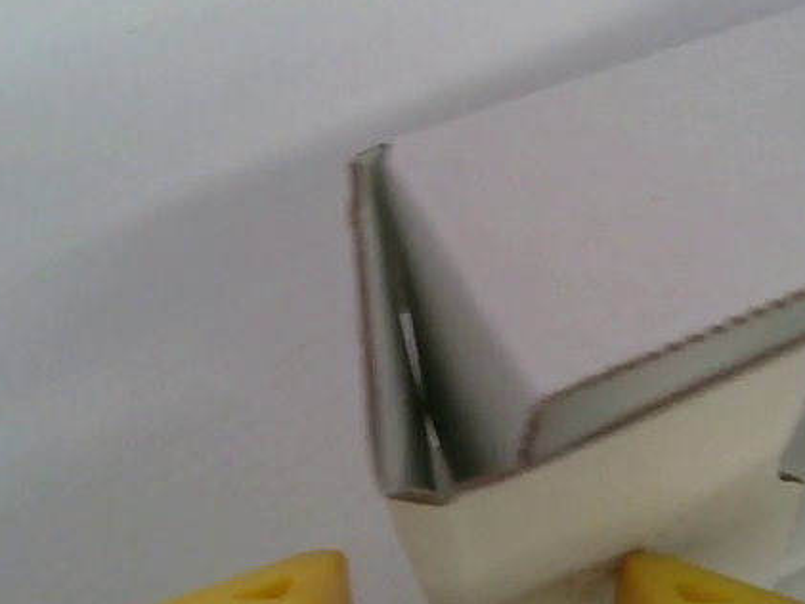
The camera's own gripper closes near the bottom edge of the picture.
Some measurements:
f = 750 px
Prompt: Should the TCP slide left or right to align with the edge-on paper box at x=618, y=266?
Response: right

